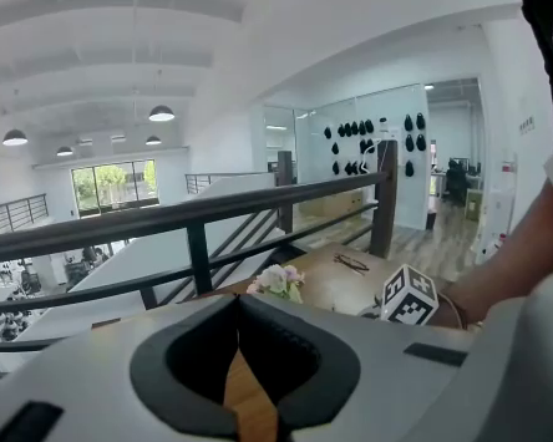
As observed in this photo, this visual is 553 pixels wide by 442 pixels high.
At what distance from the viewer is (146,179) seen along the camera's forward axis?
493.4 centimetres

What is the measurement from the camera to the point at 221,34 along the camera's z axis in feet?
8.06

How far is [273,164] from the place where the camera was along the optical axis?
4.23 meters

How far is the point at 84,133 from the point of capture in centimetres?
331.6

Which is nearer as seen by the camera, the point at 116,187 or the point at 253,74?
the point at 253,74

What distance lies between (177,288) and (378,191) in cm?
218.0

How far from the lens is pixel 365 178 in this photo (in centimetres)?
125.5

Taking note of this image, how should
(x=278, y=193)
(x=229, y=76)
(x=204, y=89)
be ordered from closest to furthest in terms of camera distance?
(x=278, y=193) < (x=229, y=76) < (x=204, y=89)

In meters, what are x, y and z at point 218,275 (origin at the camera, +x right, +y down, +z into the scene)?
(-0.708, 0.705, 2.268)

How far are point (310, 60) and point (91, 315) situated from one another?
3531mm

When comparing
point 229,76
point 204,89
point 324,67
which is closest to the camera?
point 324,67

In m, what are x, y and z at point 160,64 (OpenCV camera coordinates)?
(-2.204, -3.198, 2.566)

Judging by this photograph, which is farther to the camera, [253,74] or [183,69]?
[183,69]

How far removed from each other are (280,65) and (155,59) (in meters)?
2.78

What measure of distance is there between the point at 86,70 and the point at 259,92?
12.052 feet

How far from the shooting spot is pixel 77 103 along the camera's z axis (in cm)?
254.1

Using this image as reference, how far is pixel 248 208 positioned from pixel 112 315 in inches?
73.58

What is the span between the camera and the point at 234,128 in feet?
11.50

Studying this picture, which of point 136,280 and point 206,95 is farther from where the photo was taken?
point 206,95

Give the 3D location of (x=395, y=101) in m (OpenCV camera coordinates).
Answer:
(2.128, -1.945, 2.722)

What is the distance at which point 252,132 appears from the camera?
325.4 centimetres

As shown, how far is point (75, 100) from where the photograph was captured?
7.604 ft

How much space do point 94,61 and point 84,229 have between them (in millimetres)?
4308
